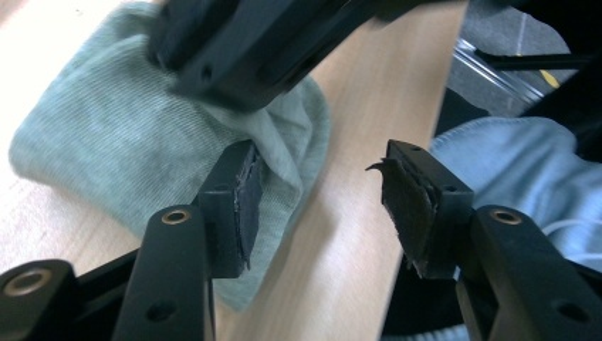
The real-world distance between the spot at column 34, row 165 and the spot at column 217, row 121 is approximately 4.9cm.
In this image, the depth of the spot at column 217, row 121 is roughly 9.0cm.
Of the spot at column 34, row 165 and the spot at column 581, row 202, the shallower in depth is the spot at column 34, row 165.
